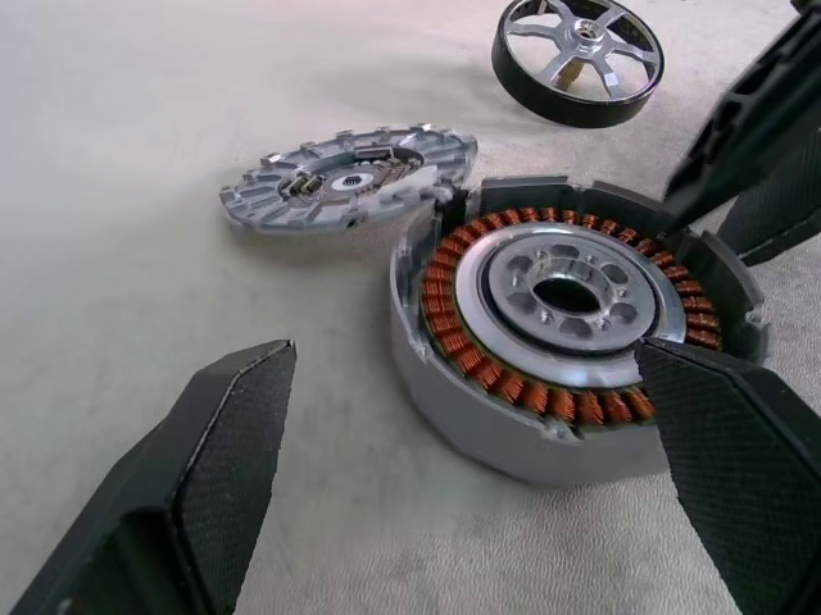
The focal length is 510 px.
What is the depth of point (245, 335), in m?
0.117
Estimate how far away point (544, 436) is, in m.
0.094
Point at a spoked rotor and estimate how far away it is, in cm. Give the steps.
Pixel: (581, 58)
Endpoints: (493, 64), (663, 64)
Size in pixels = 663 - 493 = 170 px
Actual size ≈ 6.5 cm
Distance = focal length · actual size / size in pixels = 510 · 6.5 / 170 = 19.5 cm
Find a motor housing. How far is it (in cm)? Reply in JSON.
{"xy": [566, 347], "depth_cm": 10.5}
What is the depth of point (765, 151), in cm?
10.9
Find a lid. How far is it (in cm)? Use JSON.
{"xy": [345, 187], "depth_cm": 14.8}
